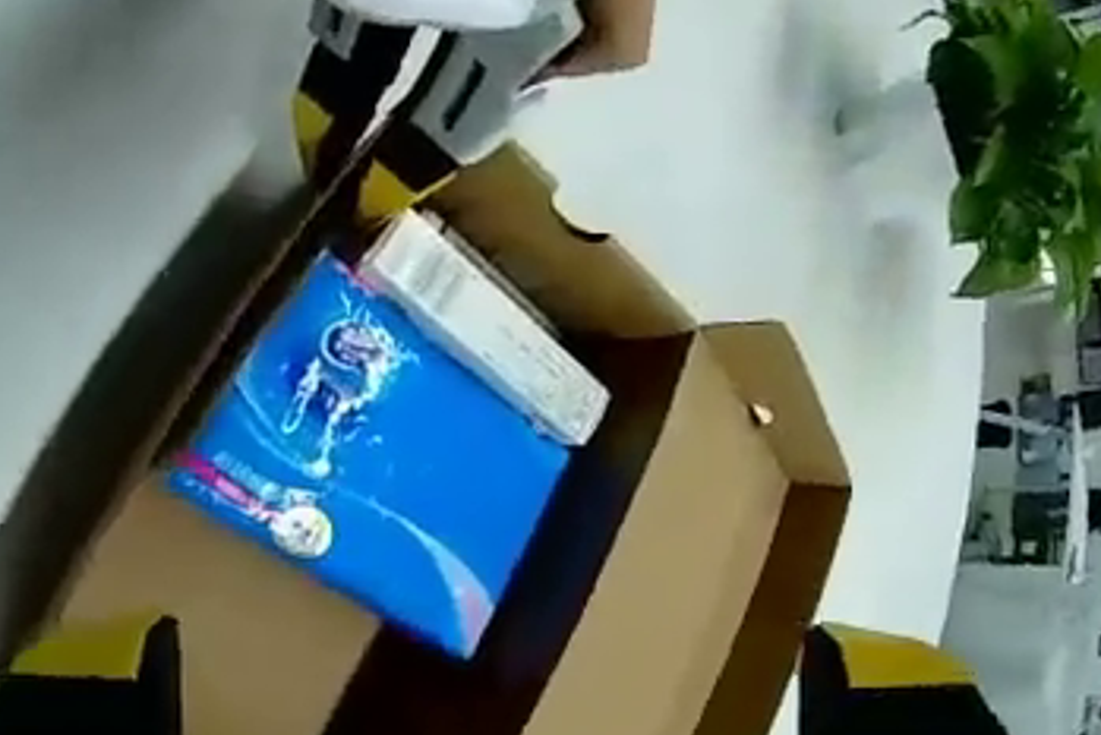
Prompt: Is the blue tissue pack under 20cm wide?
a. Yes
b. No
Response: a.

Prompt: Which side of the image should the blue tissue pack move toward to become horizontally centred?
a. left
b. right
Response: b.

